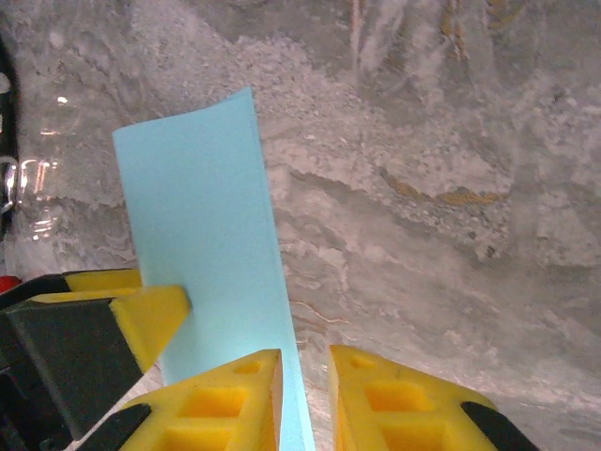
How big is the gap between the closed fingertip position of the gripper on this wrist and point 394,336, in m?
0.049

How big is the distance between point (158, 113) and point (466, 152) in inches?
6.90

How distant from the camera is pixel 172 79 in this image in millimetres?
198

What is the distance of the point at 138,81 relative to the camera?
0.223 m

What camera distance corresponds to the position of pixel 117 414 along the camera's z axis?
0.203 feet

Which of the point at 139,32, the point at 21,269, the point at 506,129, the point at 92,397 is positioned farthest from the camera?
the point at 21,269

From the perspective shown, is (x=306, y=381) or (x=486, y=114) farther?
(x=306, y=381)

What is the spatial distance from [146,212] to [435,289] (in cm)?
17.1

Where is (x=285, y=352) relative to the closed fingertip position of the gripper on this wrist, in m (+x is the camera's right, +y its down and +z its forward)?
(-0.009, 0.024, 0.077)

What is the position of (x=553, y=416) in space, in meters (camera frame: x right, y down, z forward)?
(0.070, 0.053, 0.101)

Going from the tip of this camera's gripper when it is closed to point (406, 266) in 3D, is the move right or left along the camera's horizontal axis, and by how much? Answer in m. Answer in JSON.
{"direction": "right", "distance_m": 0.034}

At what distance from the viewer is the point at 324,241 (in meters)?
0.145

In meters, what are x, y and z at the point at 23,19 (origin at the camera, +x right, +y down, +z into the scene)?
(-0.268, -0.199, 0.350)

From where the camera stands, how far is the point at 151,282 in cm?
21.4

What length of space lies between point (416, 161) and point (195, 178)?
0.388ft

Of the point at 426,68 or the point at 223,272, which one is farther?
the point at 223,272

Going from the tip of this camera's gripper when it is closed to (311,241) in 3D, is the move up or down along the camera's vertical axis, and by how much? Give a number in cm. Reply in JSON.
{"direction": "up", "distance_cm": 2.9}

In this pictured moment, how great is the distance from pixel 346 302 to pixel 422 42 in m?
0.093

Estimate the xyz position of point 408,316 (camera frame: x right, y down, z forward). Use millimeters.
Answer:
(37, 31, 126)

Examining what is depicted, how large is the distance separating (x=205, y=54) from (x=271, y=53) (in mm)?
47

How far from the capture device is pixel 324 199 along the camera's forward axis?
0.142 metres

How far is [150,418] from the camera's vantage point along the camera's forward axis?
61 millimetres

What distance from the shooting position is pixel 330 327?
15.0 centimetres

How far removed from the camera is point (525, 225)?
98mm

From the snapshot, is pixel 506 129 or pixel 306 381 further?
pixel 306 381

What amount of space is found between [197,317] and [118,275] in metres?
0.058

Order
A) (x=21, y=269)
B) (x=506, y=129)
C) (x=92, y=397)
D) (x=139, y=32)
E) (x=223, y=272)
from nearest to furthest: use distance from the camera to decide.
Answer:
1. (x=506, y=129)
2. (x=92, y=397)
3. (x=223, y=272)
4. (x=139, y=32)
5. (x=21, y=269)
